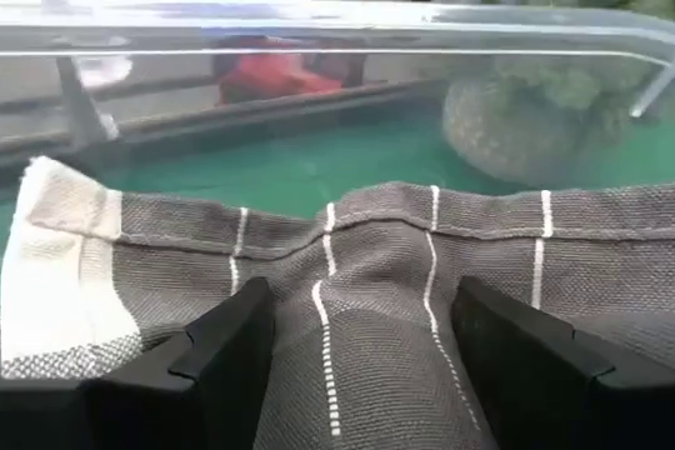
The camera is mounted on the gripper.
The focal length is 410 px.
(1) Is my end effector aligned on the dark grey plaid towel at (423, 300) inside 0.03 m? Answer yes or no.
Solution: yes
